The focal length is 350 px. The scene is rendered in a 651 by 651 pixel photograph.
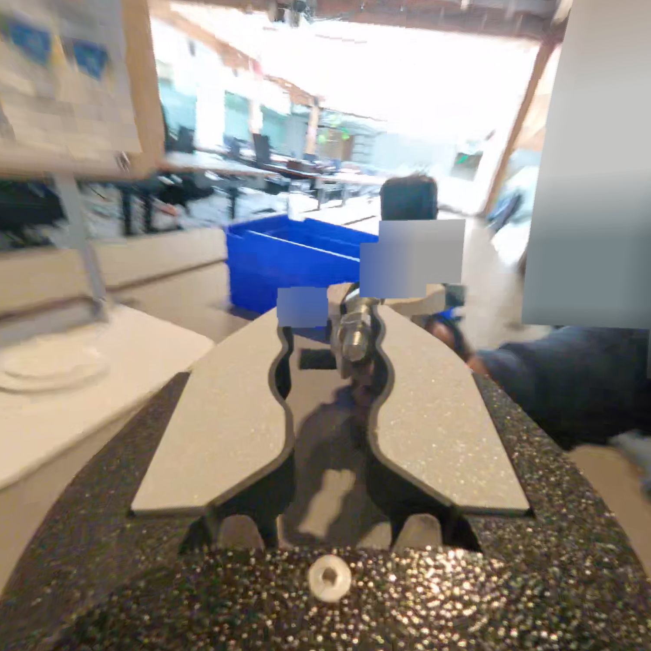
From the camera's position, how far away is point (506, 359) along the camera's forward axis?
0.312 metres

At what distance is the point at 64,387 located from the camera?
0.862 ft

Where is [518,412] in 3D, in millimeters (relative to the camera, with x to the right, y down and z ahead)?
(45, 20, 79)

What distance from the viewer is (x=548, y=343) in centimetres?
33.2

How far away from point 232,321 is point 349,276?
151 millimetres

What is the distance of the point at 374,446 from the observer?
0.071 m

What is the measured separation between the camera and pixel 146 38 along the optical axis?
341 millimetres

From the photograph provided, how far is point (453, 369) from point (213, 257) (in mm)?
617

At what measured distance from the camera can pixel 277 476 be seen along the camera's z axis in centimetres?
6.8

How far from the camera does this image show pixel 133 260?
1.817 feet

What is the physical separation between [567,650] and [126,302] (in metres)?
0.470

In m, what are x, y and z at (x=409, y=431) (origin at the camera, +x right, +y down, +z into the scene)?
(0.018, 0.023, 0.075)

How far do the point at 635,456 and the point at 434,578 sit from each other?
42.0 centimetres

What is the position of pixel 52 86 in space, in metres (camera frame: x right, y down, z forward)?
(-0.202, -0.176, 0.275)

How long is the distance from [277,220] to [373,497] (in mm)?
540

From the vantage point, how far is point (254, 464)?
68 mm

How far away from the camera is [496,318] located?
2.112 feet

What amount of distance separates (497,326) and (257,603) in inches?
25.34
